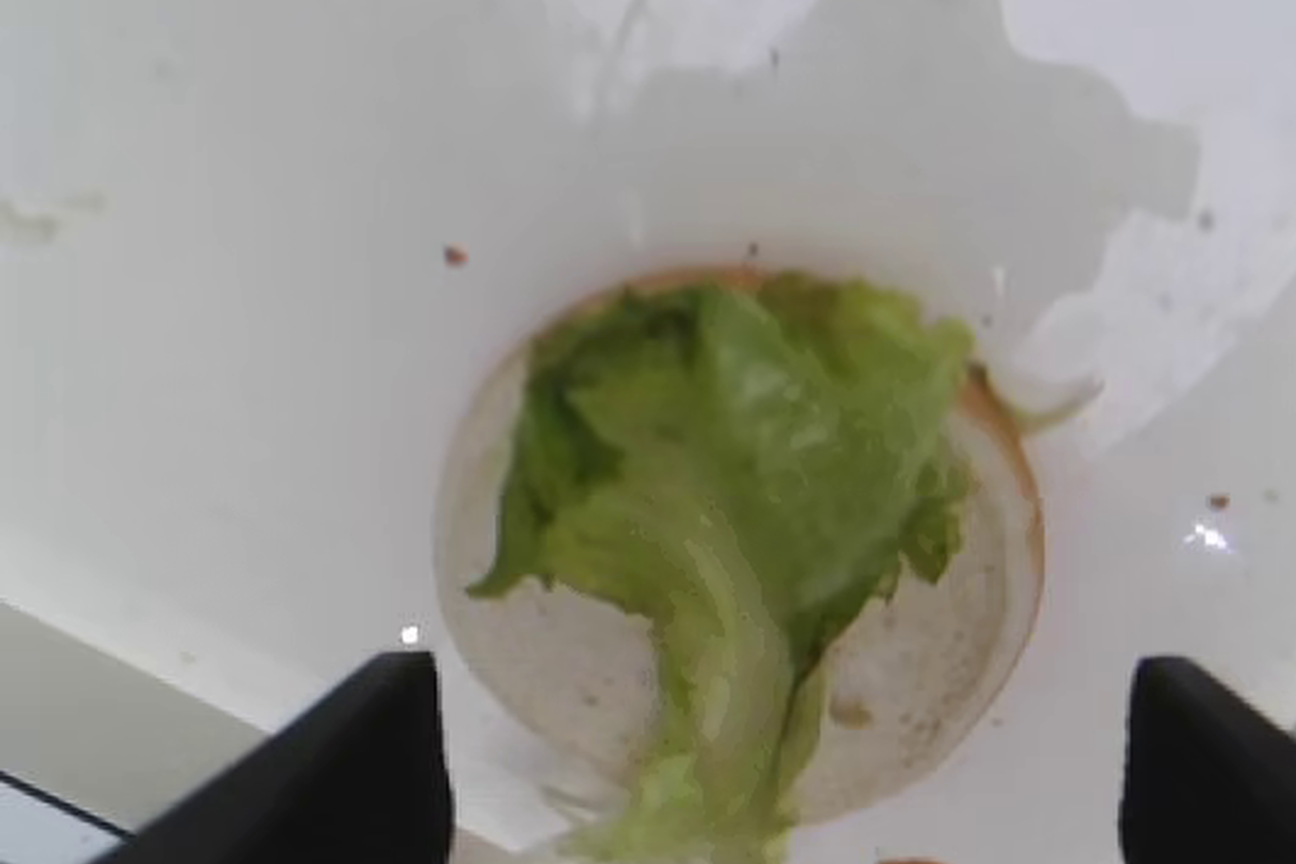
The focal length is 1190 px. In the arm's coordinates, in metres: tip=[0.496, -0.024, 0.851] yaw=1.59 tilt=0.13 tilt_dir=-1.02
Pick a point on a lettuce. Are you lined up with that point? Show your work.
Lettuce: pixel (735, 469)
Going straight down, the gripper lands at: (815, 561)
Error right in the image: about -0.010 m
Error up in the image: about 0.012 m
Image right, in the arm's axes = (cos(yaw), sin(yaw)) = (cos(1.59), sin(1.59)) = (-0.019, 1.000)
Image up, in the arm's axes = (-sin(yaw), cos(yaw)) = (-1.000, -0.019)
Move = error right * image right + error up * image up = -0.010 * (-0.019, 1.000) + 0.012 * (-1.000, -0.019) = (-0.012, -0.010) m
New position = tip + move = (0.496, -0.024) + (-0.012, -0.010) = (0.484, -0.034) m
Distance to move = sqrt((-0.012)^2 + (-0.010)^2) = 0.016 m
Lined up (within 0.02 m)? 0.016 < 0.02, so yes
